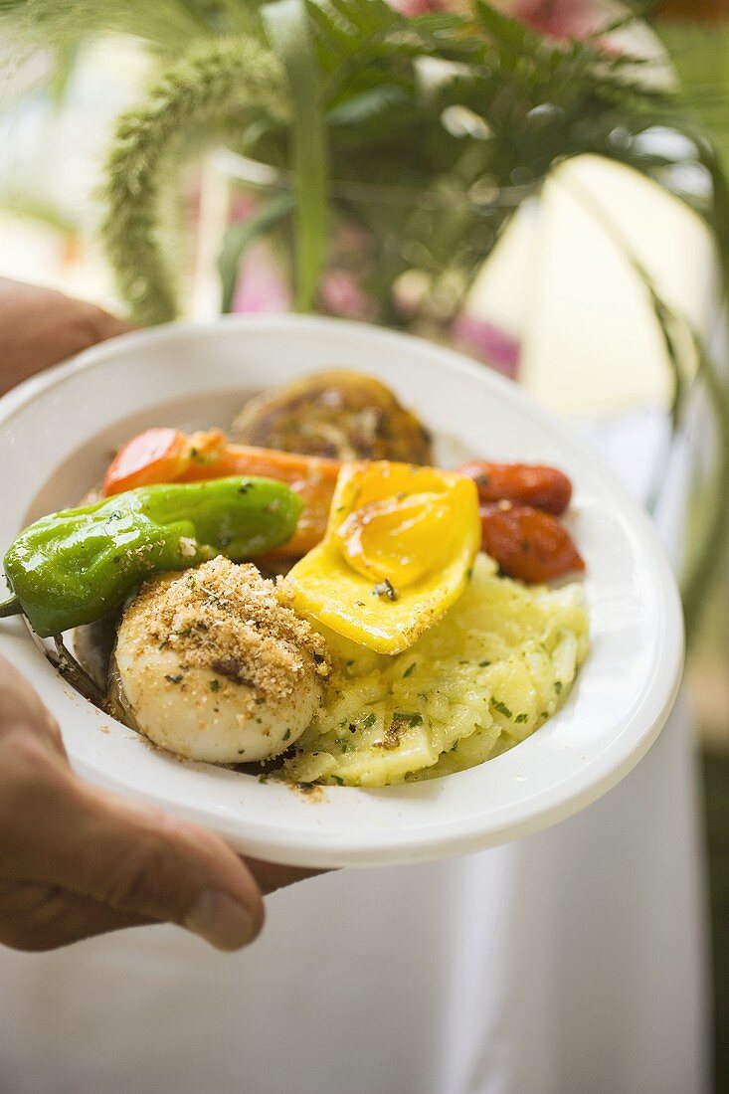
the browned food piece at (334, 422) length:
8.1 cm
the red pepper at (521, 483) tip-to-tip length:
4.9 cm
